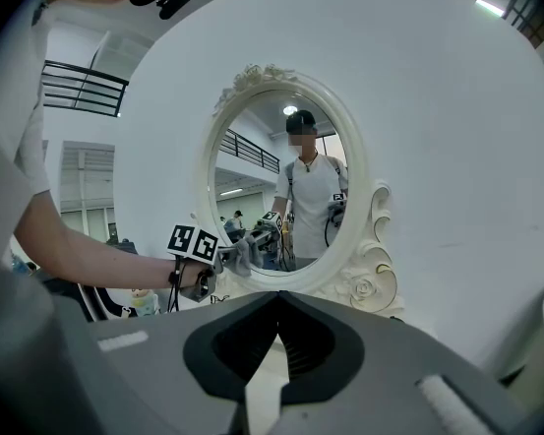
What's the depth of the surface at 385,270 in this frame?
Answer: ~27.5 cm.
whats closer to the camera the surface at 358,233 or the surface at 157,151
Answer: The surface at 358,233.
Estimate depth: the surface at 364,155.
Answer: ~27.2 cm.
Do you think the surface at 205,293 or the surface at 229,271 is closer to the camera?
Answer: The surface at 205,293.
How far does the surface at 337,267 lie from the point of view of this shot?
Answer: ~32.1 cm.
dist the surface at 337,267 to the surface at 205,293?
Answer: ~31.5 cm.
